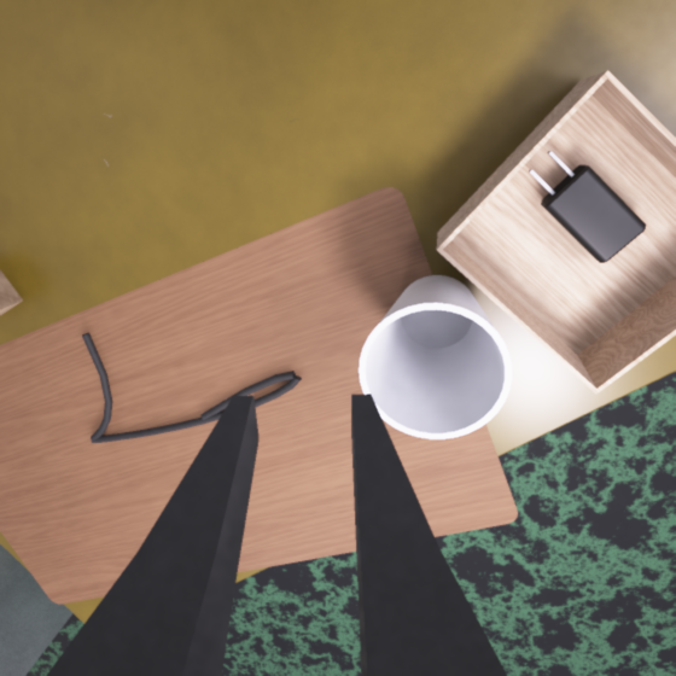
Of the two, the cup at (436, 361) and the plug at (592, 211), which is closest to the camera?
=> Should be the plug.
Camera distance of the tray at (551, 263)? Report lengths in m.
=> The camera is 0.307 meters from the tray at (551, 263).
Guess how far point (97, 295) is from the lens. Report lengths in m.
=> Approximately 0.379 meters.
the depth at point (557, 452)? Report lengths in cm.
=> The camera is 111.5 centimeters from point (557, 452).
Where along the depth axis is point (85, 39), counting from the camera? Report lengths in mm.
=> It's roughly 312 millimeters from the lens.
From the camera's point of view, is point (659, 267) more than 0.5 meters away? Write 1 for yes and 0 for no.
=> 0
